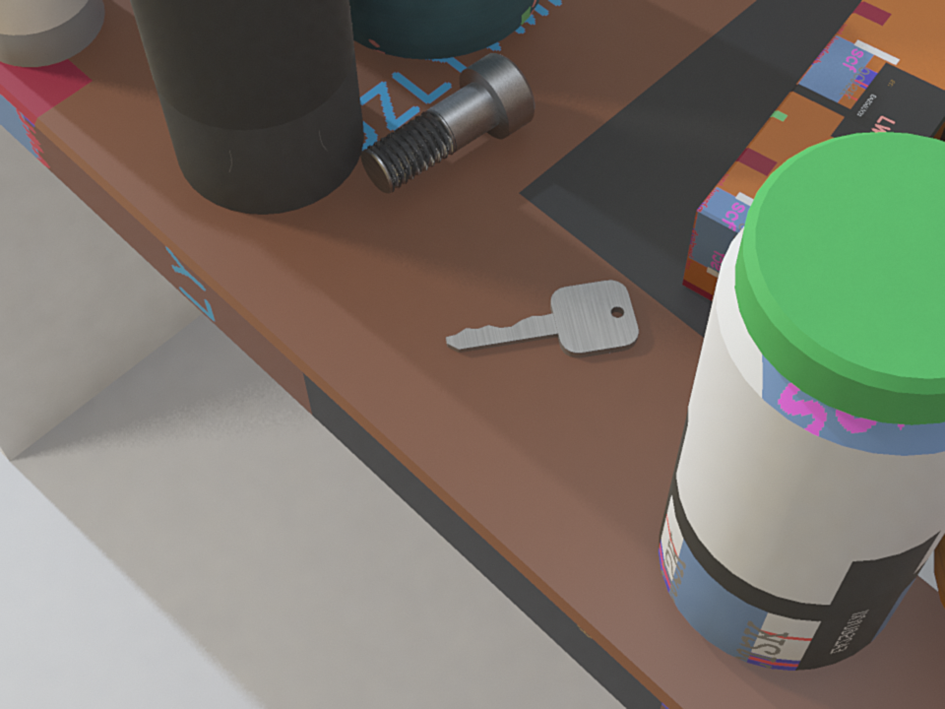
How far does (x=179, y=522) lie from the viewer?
3.760 feet

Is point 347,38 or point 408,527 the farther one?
point 408,527

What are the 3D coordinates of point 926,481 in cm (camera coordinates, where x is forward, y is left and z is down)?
(27.5, -8.6, 2.4)

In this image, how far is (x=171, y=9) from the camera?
0.377 metres

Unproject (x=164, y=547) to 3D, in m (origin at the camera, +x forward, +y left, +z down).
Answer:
(1.135, 0.240, 0.150)

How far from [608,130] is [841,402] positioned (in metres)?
0.221

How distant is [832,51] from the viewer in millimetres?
429

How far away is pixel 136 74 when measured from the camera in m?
0.479

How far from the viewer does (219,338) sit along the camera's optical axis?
123.5 centimetres

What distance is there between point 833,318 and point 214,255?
0.233 metres

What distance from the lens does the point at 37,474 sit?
1170mm

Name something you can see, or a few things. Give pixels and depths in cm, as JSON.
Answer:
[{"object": "jar", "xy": [817, 410], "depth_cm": 26.6}]

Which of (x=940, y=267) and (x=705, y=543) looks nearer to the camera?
(x=940, y=267)

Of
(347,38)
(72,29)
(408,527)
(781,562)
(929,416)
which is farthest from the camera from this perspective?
(408,527)

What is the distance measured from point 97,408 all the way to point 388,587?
0.292 meters

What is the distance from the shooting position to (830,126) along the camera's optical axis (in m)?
0.414

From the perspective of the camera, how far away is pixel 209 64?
391mm

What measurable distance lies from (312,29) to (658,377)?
0.137 metres
